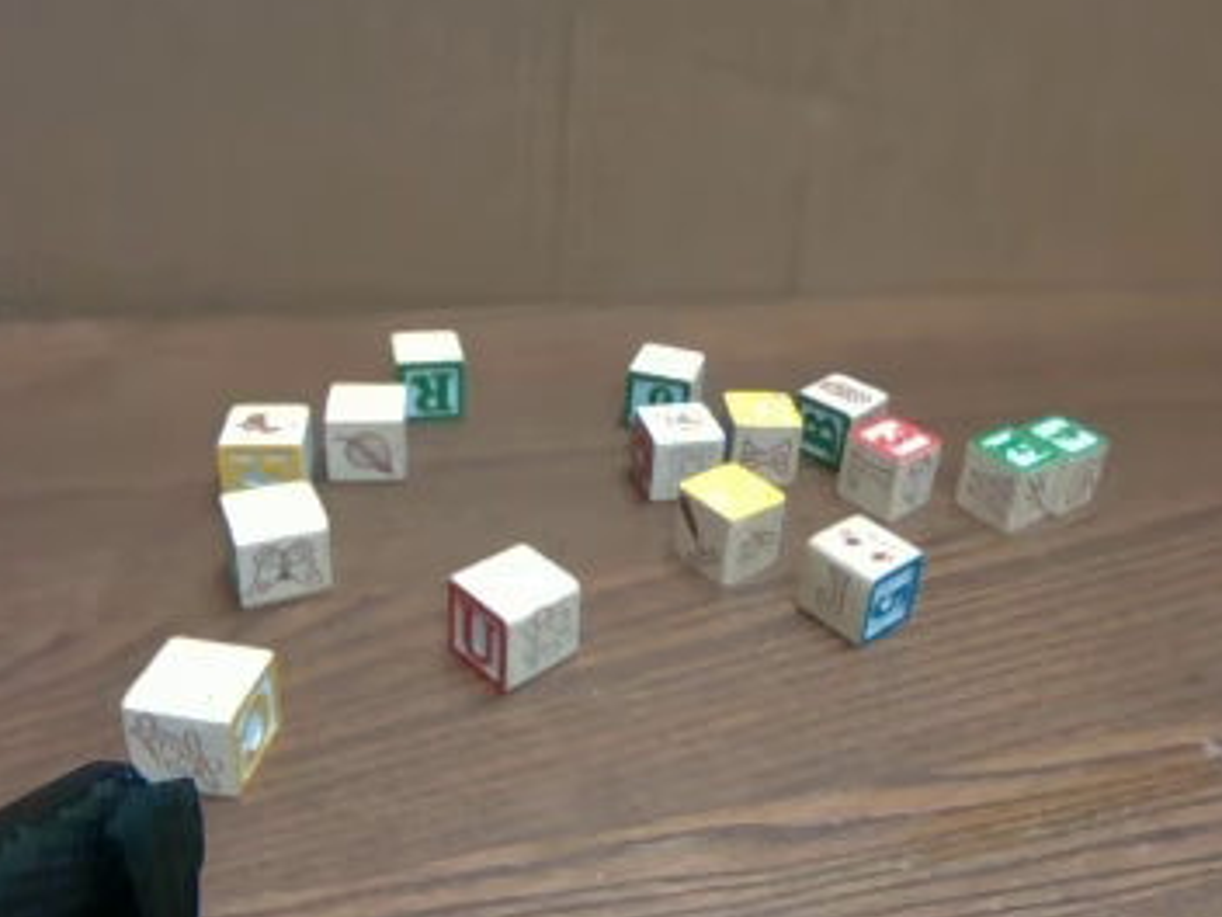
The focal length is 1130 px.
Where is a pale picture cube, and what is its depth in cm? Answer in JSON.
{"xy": [203, 720], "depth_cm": 29.6}
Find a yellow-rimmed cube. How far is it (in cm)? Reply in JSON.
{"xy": [727, 501], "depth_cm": 41.6}
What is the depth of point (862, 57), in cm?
63.6
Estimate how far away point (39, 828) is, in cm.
7.7
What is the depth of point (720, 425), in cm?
49.0
